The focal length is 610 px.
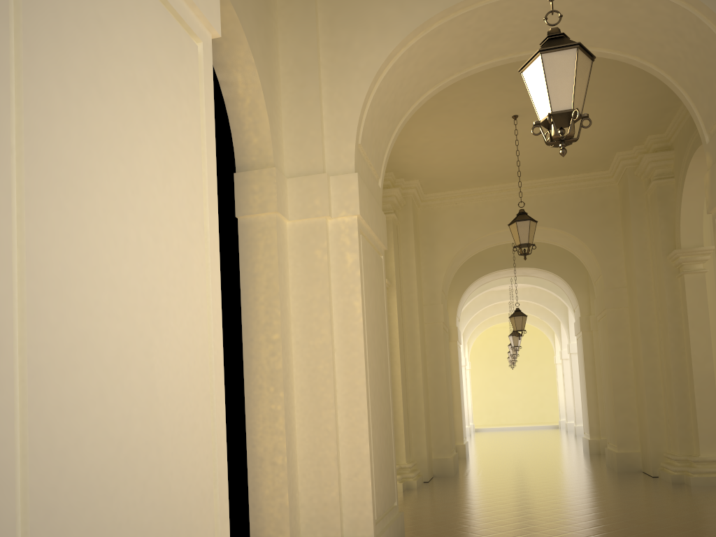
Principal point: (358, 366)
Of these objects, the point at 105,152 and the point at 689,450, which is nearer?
the point at 105,152

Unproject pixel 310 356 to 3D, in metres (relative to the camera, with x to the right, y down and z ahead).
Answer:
(-0.47, -0.10, 6.00)

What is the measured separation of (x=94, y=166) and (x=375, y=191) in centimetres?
532

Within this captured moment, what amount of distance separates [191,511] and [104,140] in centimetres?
147

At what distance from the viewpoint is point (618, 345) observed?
1339 cm

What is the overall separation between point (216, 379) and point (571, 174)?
502 inches

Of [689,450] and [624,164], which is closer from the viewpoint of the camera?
[689,450]

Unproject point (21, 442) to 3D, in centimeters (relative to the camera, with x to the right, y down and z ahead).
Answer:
(-95, 21, 172)

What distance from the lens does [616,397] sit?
13352 millimetres

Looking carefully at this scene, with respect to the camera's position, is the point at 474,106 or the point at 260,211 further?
the point at 474,106

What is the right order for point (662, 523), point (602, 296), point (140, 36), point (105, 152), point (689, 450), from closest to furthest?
point (105, 152)
point (140, 36)
point (662, 523)
point (689, 450)
point (602, 296)

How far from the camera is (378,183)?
7.37 metres

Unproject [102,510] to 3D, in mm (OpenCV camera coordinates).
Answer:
(-838, 472, 2009)

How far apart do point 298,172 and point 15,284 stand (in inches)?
186

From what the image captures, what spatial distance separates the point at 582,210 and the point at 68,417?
13.7 meters

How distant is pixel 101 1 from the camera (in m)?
2.19

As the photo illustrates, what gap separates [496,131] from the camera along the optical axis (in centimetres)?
1121

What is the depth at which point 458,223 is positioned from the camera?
14366mm

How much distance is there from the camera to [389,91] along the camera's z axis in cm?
660

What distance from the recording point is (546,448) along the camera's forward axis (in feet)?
67.3

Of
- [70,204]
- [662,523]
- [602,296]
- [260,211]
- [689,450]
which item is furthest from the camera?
[602,296]

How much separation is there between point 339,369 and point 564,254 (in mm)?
14017

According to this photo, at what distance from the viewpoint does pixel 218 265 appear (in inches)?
117
